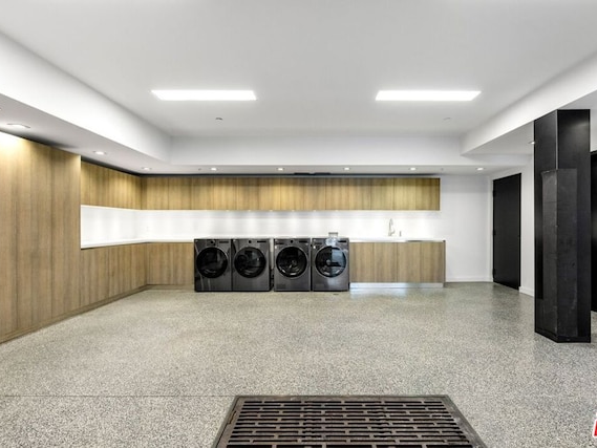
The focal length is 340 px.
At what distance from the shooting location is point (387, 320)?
170 inches

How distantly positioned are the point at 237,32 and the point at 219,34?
15cm

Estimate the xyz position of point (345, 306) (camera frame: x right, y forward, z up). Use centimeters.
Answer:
(71, 510, -123)

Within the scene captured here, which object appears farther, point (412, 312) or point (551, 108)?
point (412, 312)

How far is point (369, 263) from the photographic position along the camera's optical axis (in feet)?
21.2

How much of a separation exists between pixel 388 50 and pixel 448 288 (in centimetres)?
491

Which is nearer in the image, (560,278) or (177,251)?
(560,278)

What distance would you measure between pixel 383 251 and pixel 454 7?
4.63 m

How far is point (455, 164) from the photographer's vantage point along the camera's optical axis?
573 cm

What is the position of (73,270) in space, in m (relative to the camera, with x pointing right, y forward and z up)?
(-2.96, 4.62, -0.61)

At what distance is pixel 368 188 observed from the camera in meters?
6.68

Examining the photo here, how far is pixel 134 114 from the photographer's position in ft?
15.4

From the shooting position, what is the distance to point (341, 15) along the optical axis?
7.95ft

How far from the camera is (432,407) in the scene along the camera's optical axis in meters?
2.23

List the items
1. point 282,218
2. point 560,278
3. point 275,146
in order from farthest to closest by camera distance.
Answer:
point 282,218 → point 275,146 → point 560,278

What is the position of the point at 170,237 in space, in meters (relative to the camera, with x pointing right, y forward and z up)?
(-2.65, 7.19, -0.28)

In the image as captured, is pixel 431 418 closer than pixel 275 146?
Yes

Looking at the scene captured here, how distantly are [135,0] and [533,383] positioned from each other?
12.8ft

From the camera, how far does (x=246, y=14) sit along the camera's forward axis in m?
2.44

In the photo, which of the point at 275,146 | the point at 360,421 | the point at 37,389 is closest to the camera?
the point at 360,421

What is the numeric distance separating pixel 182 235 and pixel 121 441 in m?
5.55

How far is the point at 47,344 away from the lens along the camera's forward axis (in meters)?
3.55

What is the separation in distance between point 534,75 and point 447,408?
3181mm
